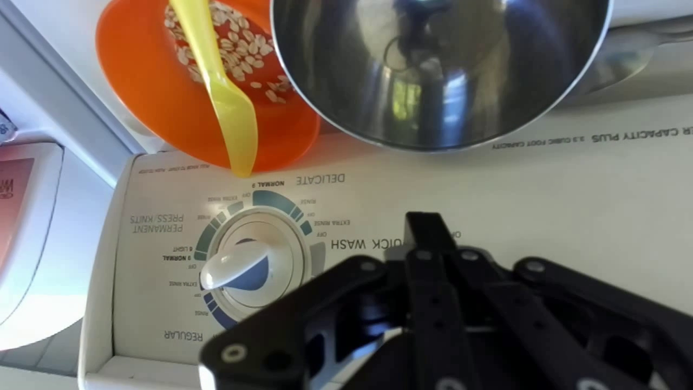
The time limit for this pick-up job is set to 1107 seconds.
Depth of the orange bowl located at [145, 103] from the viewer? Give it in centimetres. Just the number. 23.7
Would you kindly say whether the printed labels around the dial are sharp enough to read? Yes, mostly readable
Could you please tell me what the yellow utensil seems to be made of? Plastic
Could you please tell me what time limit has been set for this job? The time limit for this job is 1107 seconds.
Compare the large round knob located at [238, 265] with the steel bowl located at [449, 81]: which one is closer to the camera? steel bowl
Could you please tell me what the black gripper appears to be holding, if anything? Nothing that can be seen
